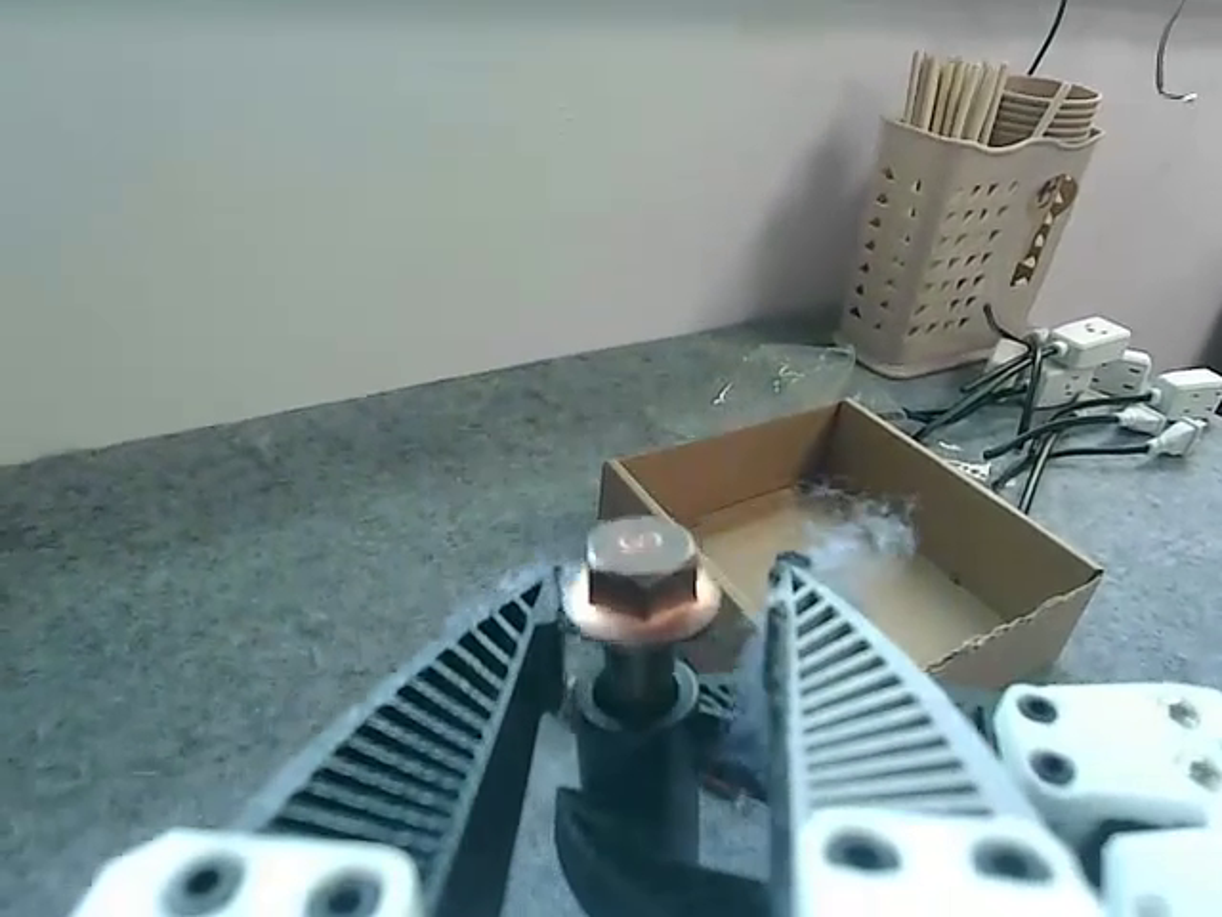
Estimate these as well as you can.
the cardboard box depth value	402 millimetres
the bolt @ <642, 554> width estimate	14 millimetres
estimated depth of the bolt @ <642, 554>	116 millimetres
